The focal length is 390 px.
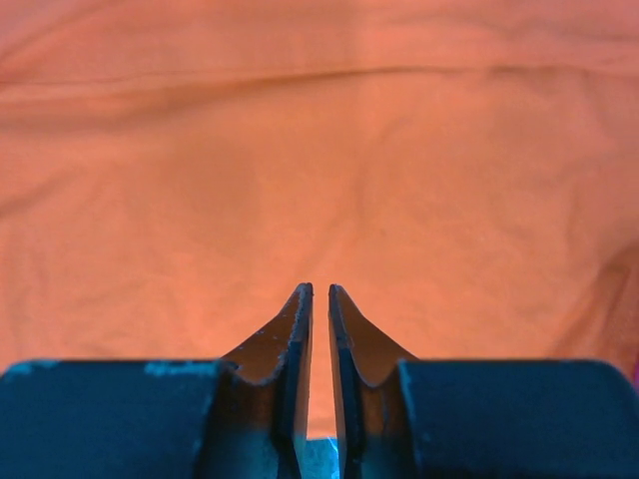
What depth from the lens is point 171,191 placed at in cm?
21.5

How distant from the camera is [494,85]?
0.200 m

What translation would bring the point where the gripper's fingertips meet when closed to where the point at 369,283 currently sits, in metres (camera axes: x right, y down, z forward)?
(0.029, 0.004, 0.082)

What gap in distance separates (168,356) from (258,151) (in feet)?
0.460

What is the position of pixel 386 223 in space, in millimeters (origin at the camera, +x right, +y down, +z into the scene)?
(36, -12, 221)

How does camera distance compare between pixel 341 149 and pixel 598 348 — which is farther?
pixel 598 348

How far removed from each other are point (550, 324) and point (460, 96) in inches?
5.85

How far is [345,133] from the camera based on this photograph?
20.7cm

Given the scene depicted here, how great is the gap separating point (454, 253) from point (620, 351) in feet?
0.400

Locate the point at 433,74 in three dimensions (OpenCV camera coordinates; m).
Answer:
(0.056, -0.087, 0.198)

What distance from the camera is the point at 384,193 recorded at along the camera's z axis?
216 mm

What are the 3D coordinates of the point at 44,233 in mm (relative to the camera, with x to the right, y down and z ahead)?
(-159, -6, 221)

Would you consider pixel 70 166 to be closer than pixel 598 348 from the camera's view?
Yes

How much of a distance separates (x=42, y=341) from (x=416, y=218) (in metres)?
0.240

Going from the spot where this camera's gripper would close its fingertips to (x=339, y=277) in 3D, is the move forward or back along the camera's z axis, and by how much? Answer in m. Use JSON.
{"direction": "forward", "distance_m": 0.081}

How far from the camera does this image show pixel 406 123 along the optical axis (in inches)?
8.08

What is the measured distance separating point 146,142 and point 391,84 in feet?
0.436

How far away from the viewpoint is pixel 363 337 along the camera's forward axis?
9.3cm

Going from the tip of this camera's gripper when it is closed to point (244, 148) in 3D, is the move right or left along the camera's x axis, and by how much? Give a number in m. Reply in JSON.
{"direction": "left", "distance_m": 0.041}

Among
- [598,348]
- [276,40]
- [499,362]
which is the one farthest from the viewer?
[598,348]

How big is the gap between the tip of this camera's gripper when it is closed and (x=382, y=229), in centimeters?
8.5

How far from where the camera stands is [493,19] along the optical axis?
7.54 inches

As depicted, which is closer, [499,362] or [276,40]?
[499,362]

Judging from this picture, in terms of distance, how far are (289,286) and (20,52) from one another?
0.599 feet

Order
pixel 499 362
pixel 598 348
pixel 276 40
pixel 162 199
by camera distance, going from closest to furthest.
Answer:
pixel 499 362 < pixel 276 40 < pixel 162 199 < pixel 598 348

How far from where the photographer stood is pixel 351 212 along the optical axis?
0.717 feet

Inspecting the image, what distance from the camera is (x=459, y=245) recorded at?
224mm
